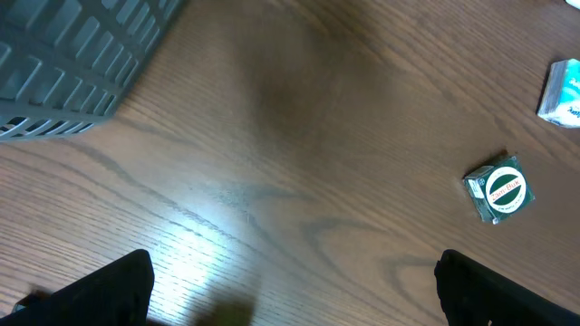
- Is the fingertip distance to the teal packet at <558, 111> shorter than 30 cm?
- no
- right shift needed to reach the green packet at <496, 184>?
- yes
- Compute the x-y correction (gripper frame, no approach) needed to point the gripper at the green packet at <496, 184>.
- right 9.6 in; down 4.1 in
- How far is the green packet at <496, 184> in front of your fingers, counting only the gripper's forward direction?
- ~9.2 in
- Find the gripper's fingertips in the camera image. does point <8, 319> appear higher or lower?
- lower
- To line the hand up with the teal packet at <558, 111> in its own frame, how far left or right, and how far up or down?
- right 12.9 in; down 1.1 in
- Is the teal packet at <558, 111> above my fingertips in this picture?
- yes
